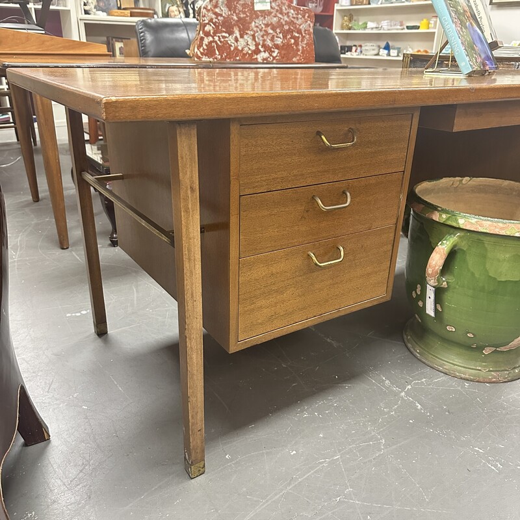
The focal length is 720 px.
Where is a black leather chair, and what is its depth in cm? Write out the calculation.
Position in the image: (186, 30)
Endpoints: (137, 36), (338, 45)
Size in the image = sqrt((338 - 137)^2 + (45 - 36)^2) = 201 px
True size ≈ 75.0 cm
Depth = focal length * true size / size in the image = 720 * 75.0 / 201 = 268.7 cm
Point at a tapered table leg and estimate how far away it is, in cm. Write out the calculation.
Position in the image: (188, 286)
Endpoints: (183, 123), (194, 476)
Size in the image = sqrt((194 - 183)^2 + (476 - 123)^2) = 353 px
True size ≈ 65.8 cm
Depth = focal length * true size / size in the image = 720 * 65.8 / 353 = 134.2 cm
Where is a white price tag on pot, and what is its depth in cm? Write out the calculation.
Position in the image: (430, 300)
Endpoints: (428, 283), (431, 315)
Size in the image = sqrt((431 - 428)^2 + (315 - 283)^2) = 32 px
True size ≈ 7.8 cm
Depth = focal length * true size / size in the image = 720 * 7.8 / 32 = 175.5 cm
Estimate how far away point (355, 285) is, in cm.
156.2
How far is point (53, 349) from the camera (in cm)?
184.6
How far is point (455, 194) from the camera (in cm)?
196.9
